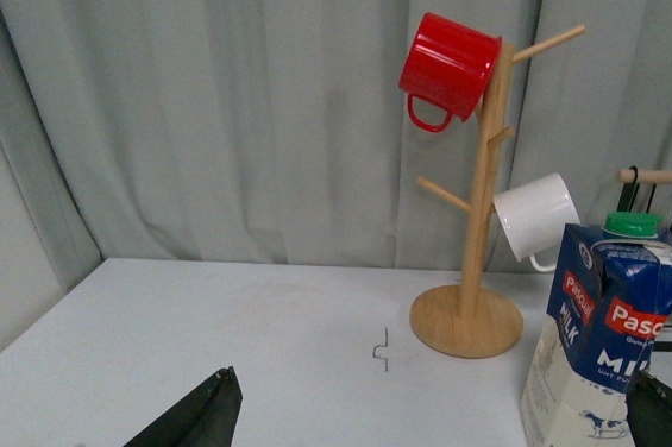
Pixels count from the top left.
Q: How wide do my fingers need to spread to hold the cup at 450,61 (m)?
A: 0.065 m
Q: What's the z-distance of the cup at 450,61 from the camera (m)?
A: 0.370 m
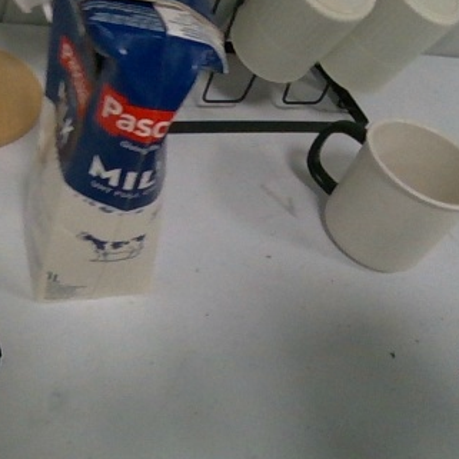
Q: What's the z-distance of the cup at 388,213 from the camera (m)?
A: 0.392 m
